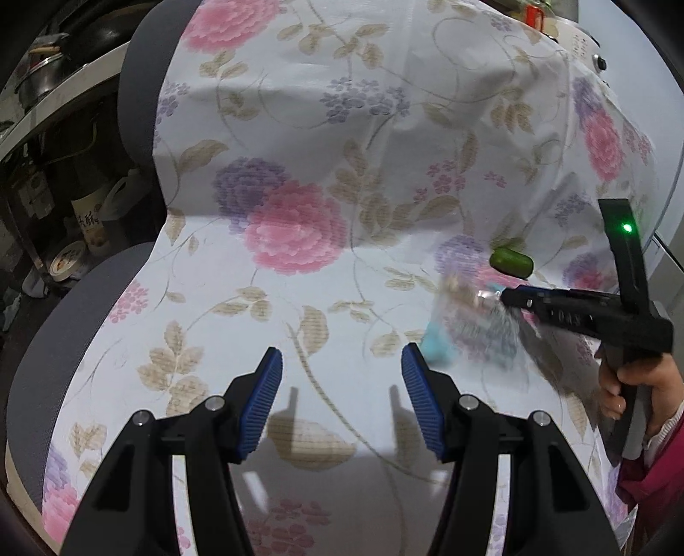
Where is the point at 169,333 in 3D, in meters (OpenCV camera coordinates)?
(-0.137, 0.036, 0.176)

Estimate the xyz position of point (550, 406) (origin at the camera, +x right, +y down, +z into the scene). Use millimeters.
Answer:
(170, 96, 148)

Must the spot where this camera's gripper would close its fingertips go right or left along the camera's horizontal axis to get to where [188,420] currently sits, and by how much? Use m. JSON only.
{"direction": "left", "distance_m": 0.046}

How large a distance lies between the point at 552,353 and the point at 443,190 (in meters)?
0.202

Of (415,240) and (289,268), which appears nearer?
(289,268)

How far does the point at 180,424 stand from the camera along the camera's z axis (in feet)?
0.220

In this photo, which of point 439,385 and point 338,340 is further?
point 338,340

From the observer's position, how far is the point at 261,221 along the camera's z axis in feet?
0.874

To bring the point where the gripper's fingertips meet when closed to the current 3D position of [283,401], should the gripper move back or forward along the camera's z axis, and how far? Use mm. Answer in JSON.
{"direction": "forward", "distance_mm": 21}

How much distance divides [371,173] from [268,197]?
4.12 inches

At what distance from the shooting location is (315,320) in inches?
7.99

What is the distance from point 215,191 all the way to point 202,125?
73mm

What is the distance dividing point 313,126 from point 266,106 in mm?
46

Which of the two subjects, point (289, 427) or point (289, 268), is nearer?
point (289, 427)

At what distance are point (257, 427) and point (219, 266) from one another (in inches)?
7.66

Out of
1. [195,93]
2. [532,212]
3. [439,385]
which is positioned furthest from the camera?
[532,212]

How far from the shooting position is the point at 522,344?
0.194 metres

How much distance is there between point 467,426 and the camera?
6.6cm

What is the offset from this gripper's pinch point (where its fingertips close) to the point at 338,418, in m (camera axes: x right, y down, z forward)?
(-0.002, 0.043, 0.014)

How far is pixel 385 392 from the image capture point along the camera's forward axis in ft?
0.519

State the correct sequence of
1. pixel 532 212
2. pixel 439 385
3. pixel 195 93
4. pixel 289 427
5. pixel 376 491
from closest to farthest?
pixel 439 385
pixel 376 491
pixel 289 427
pixel 195 93
pixel 532 212

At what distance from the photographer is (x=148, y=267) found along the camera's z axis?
0.728 feet

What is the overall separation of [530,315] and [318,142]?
0.272 metres

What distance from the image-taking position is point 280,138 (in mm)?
203

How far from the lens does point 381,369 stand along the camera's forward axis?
0.171 meters

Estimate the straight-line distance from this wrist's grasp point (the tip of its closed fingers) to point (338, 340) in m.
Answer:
0.059

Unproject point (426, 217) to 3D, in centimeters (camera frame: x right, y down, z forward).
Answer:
(9.2, -7.8, 26.9)
